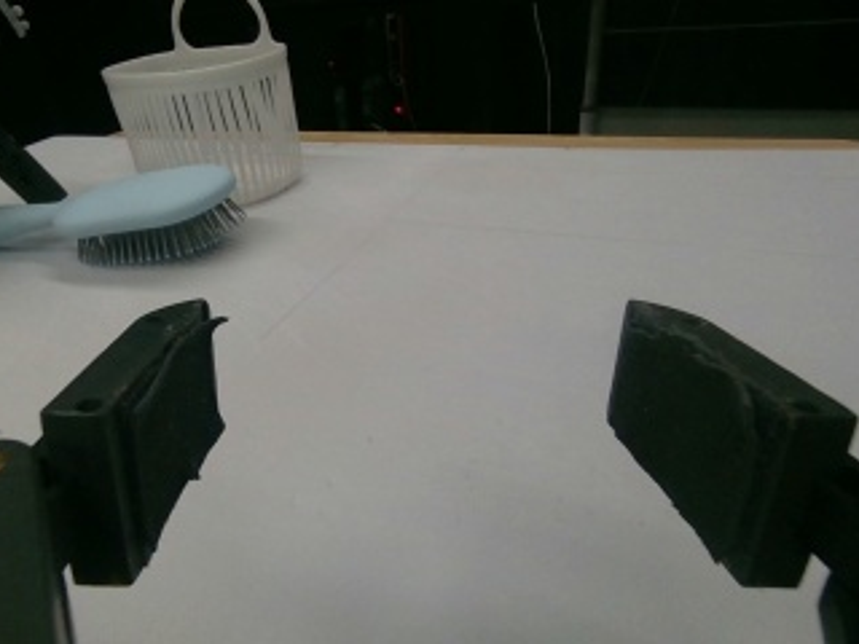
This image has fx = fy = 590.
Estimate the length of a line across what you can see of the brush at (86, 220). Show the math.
True size ≈ 4.4 cm
Edge pixels: (82, 194), (94, 265)
Size in pixels = sqrt((94 - 82)^2 + (265 - 194)^2) = 72 px
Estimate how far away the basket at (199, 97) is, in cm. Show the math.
True size ≈ 11.8 cm
Edge pixels: (119, 115), (292, 90)
Size in pixels = sqrt((292 - 119)^2 + (115 - 90)^2) = 175 px
Depth = focal length * true size / size in pixels = 590 * 11.8 / 175 = 39.8 cm
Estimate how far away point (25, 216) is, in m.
0.371
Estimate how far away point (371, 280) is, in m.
0.300
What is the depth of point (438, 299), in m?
0.275
